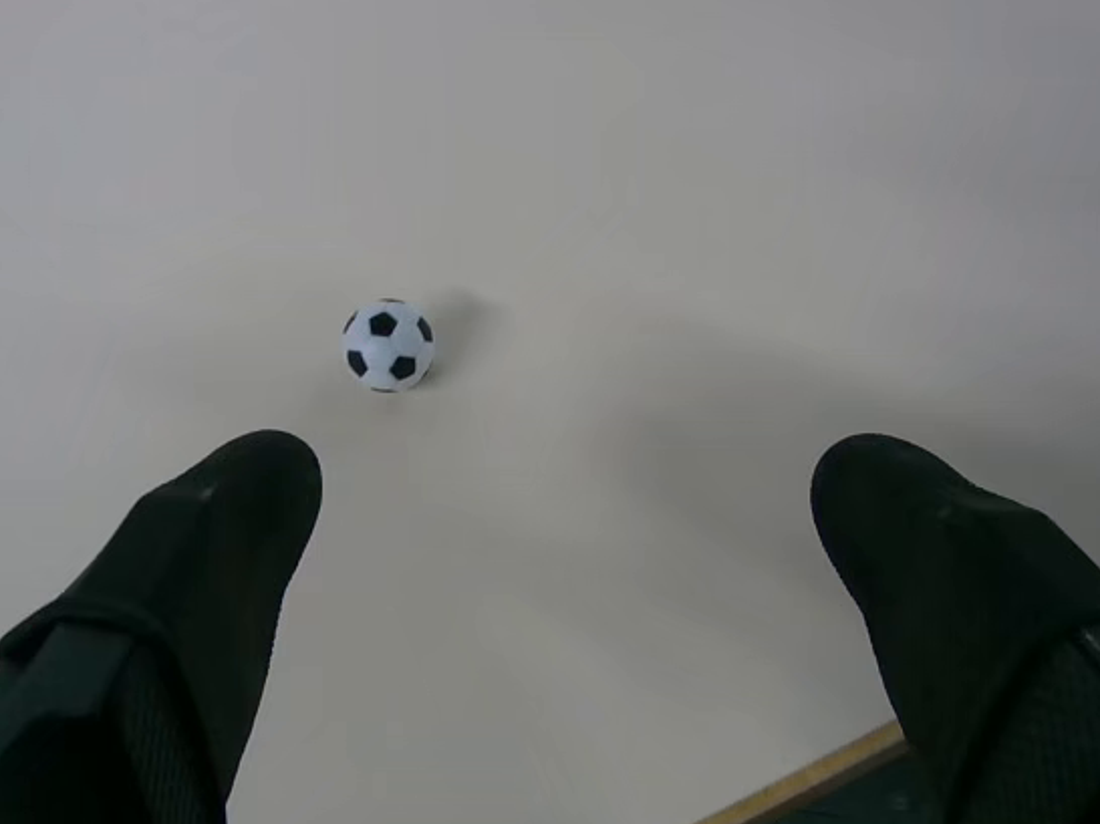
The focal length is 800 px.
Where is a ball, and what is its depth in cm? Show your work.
Pixel: (389, 345)
Opposite edges: (344, 361), (432, 331)
Apparent size = √((432 − 344)² + (361 − 331)²) = 93 px
Physical size ≈ 2.3 cm
Distance from the camera = focal length × physical size ÷ apparent size = 800 × 2.3 ÷ 93 = 19.8 cm
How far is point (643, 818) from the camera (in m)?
0.129
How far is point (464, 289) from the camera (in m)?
0.217
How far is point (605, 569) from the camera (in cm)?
15.0
